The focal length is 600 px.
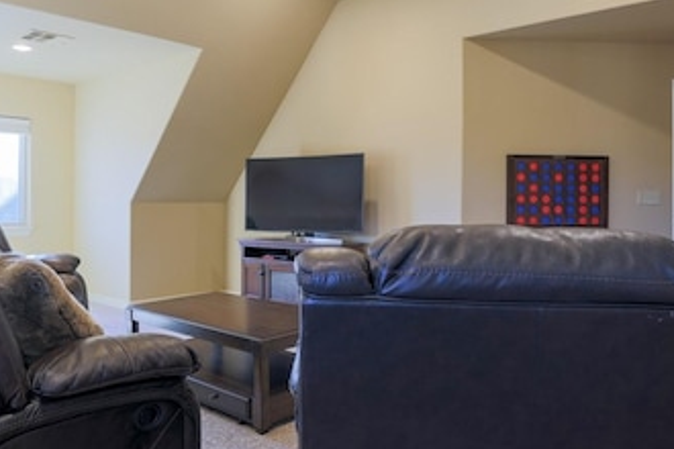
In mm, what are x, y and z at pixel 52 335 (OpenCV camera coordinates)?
(-894, 348, 1813)

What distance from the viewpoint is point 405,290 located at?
116cm

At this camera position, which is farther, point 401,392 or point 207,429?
point 207,429

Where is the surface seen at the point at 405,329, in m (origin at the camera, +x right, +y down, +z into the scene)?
(0.13, 0.20, 1.17)

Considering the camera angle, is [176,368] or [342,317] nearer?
[342,317]

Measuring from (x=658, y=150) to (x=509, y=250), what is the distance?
4.39 m

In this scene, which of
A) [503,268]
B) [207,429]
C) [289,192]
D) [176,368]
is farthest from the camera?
[289,192]

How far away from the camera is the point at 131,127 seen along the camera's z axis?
5.59 metres

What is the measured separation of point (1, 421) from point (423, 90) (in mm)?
4048

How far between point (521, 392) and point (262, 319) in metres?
1.95

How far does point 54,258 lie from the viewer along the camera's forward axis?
3.76 m

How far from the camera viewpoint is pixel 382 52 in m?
5.13

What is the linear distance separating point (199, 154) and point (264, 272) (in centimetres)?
138

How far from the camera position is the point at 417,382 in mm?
1201

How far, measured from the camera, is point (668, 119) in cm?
492

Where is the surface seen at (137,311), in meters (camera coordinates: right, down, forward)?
(-1.10, 0.48, 3.23)

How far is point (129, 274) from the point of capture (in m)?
5.68

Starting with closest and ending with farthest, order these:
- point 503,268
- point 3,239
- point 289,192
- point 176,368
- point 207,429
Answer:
point 503,268 → point 176,368 → point 207,429 → point 3,239 → point 289,192

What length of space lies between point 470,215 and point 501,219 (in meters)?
0.28

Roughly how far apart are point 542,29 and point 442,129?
3.30ft

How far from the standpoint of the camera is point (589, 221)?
4.86 metres

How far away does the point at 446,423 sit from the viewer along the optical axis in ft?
4.01

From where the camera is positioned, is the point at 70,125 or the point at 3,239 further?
the point at 70,125
